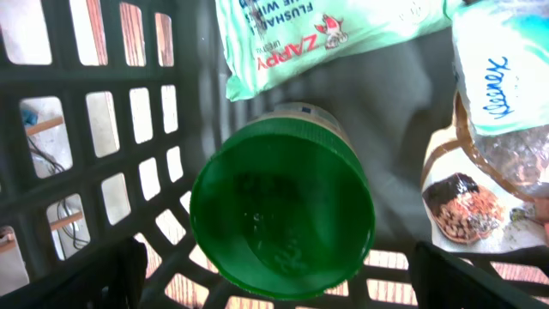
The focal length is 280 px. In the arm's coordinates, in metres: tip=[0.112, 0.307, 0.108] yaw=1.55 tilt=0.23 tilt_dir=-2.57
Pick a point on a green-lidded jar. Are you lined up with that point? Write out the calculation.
Green-lidded jar: pixel (283, 218)
Going straight down, the gripper lands at: (274, 246)
Offset right in the image ≈ 0.003 m
Offset up in the image ≈ 0.011 m
Image right, in the arm's axes = (cos(yaw), sin(yaw)) = (cos(1.55), sin(1.55)) = (0.021, 1.000)
Image up, in the arm's axes = (-sin(yaw), cos(yaw)) = (-1.000, 0.021)
Move = offset right · image right + offset up · image up = 0.003 · (0.021, 1.000) + 0.011 · (-1.000, 0.021) = (-0.011, 0.003) m
New position = tip + move = (0.112, 0.307) + (-0.011, 0.003) = (0.101, 0.310) m
Length of the move = √((-0.011)² + 0.003²) = 0.011 m
Lined up (within 0.02 m)? 0.011 < 0.02, so yes
